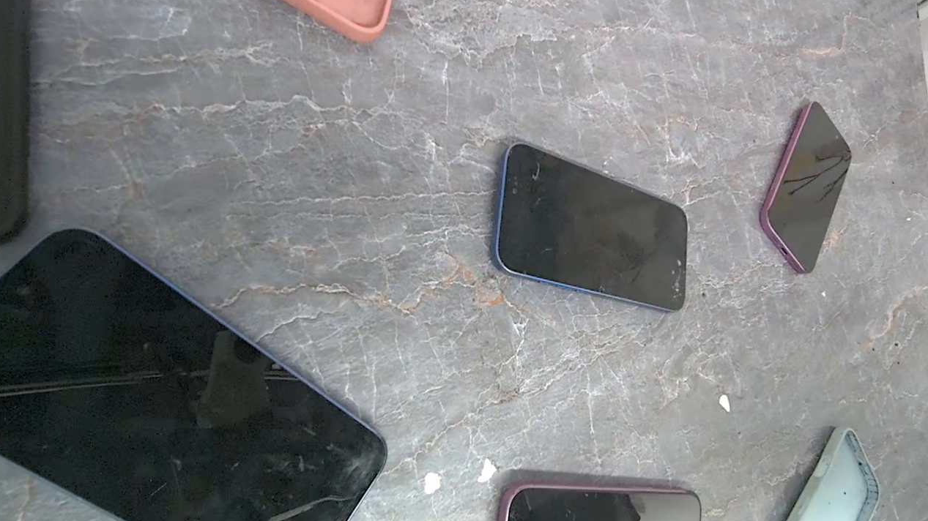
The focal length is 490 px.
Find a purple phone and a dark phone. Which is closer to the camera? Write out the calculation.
Purple phone: pixel (803, 192), depth ≈ 42.5 cm
Dark phone: pixel (588, 235), depth ≈ 29.5 cm
Compare the depths: 29.5 < 42.5
Closer: dark phone
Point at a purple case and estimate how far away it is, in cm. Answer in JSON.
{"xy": [578, 487], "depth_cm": 27.2}
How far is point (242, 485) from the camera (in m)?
0.19
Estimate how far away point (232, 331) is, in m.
0.20
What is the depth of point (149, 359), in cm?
18.3
